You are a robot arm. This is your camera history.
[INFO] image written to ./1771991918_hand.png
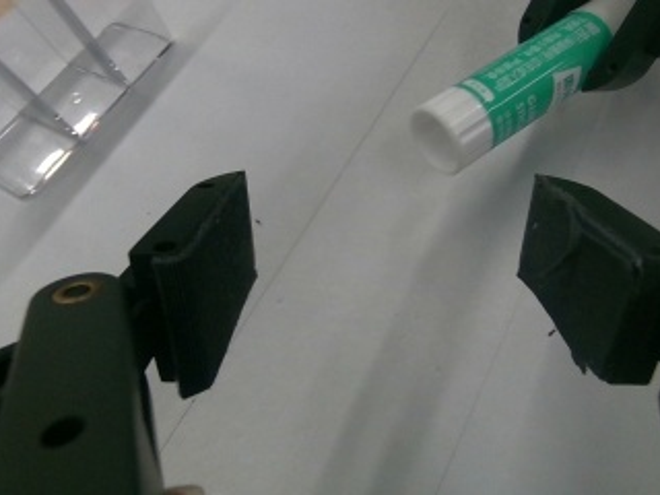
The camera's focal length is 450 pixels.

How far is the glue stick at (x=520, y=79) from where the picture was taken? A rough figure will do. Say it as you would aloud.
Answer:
One hundred thirty-five millimetres
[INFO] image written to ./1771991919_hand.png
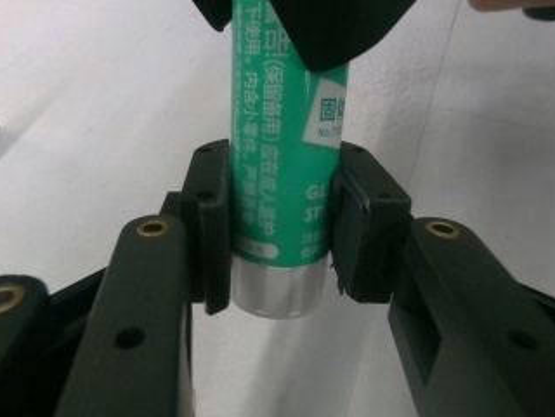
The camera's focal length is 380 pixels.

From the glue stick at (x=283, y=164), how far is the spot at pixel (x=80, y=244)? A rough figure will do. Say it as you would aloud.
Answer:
One hundred twenty-eight millimetres
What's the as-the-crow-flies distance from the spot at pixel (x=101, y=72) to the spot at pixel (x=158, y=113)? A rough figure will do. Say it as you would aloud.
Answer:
Sixty-four millimetres
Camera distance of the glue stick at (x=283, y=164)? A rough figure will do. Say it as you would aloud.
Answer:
Ninety-one millimetres
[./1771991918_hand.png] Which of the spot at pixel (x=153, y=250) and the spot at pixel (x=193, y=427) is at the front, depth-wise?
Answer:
The spot at pixel (x=153, y=250)
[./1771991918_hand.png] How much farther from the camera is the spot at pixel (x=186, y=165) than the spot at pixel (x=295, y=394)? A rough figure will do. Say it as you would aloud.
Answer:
Sixty-two millimetres
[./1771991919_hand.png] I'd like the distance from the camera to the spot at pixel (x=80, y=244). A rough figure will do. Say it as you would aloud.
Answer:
One hundred seventy-two millimetres
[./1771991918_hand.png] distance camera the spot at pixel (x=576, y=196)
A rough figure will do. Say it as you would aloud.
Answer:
Ninety-two millimetres
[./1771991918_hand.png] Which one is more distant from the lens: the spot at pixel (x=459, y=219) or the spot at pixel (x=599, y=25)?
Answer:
The spot at pixel (x=459, y=219)
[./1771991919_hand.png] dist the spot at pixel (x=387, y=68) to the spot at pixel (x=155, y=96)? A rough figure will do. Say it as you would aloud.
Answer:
One hundred forty-three millimetres
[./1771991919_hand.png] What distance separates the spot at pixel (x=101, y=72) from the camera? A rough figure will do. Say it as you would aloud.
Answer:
Two hundred forty-four millimetres
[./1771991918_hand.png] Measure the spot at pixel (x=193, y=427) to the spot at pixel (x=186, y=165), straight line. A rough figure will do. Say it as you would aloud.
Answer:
One hundred twenty-four millimetres
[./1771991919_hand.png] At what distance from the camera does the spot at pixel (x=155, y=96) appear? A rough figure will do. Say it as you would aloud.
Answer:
Two hundred twenty-eight millimetres
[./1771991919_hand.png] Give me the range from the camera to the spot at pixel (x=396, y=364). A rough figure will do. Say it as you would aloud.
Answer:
One hundred forty millimetres
